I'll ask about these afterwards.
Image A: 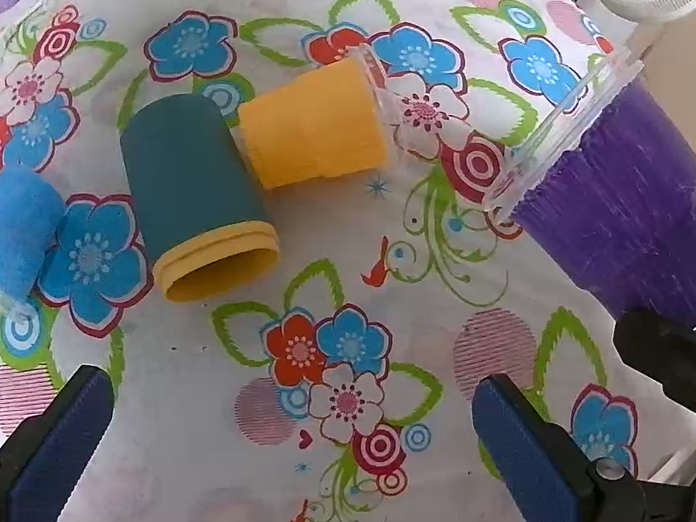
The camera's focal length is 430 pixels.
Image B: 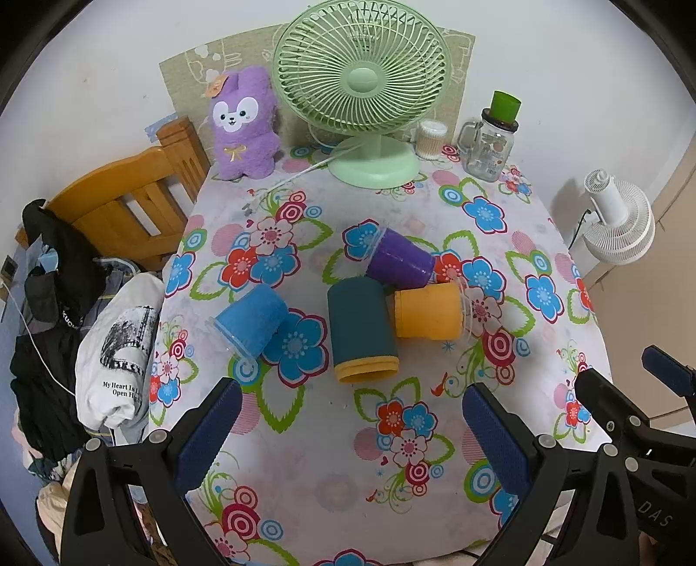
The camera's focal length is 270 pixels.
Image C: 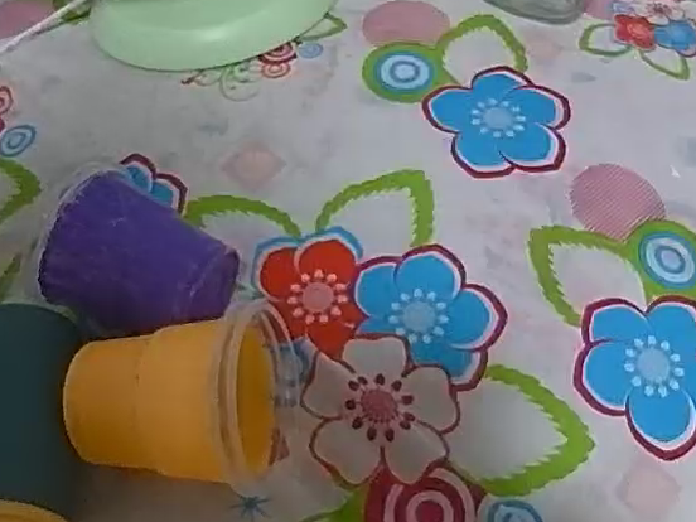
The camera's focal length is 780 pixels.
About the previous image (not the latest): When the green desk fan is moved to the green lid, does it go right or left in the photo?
right
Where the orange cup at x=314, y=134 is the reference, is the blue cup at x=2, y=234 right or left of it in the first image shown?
left
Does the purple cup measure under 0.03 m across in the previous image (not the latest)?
No.
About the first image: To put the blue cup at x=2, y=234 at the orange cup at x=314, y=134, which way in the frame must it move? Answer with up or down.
up
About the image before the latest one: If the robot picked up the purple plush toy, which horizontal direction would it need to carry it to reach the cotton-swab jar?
right
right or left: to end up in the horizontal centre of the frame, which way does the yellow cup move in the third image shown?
right
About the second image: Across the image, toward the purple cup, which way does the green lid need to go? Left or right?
left
